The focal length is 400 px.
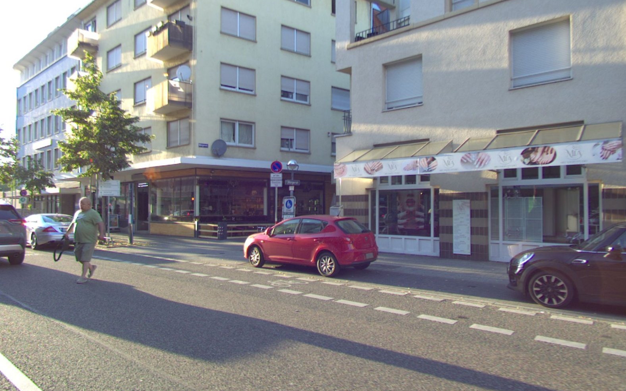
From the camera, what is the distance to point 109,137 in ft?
58.1

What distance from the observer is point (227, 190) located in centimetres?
2683

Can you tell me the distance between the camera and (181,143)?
71.4ft

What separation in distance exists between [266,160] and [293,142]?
2.44 meters

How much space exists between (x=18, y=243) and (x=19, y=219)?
584 mm

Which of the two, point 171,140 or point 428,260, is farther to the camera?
point 171,140

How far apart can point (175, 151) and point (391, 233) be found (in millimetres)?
12779

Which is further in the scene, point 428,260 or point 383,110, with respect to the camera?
point 383,110

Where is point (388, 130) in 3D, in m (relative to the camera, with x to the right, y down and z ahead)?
(2.57, -2.18, 13.85)

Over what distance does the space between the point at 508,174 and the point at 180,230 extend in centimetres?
1606

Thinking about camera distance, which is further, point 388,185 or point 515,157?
point 388,185

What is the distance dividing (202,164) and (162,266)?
8.91 metres

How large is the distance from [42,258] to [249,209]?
16.9 metres

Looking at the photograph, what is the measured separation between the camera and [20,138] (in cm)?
4019

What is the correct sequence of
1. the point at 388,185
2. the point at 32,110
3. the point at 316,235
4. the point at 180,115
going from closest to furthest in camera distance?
the point at 316,235
the point at 388,185
the point at 180,115
the point at 32,110

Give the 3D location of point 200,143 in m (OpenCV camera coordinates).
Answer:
(-6.04, -2.69, 20.84)

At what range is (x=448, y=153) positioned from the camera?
12573 mm

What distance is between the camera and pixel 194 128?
68.2 feet

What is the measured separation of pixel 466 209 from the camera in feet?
40.1

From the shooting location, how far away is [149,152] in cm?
2363

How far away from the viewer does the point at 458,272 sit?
10266 millimetres

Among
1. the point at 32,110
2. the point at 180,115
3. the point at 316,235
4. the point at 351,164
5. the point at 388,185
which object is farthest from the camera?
the point at 32,110

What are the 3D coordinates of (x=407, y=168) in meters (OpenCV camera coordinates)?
(2.78, -0.77, 11.95)
